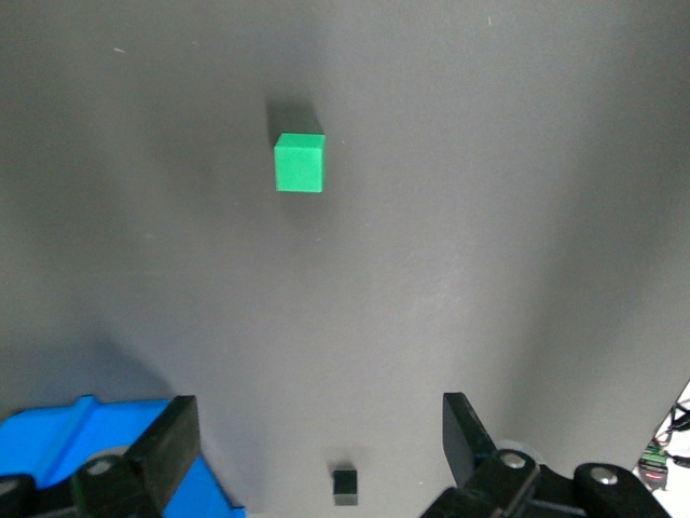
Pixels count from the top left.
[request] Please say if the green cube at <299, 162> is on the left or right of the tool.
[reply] left
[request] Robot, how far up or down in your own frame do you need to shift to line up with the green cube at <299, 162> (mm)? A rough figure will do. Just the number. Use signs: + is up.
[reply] 125
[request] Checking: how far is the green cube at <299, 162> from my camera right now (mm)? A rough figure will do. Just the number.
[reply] 316
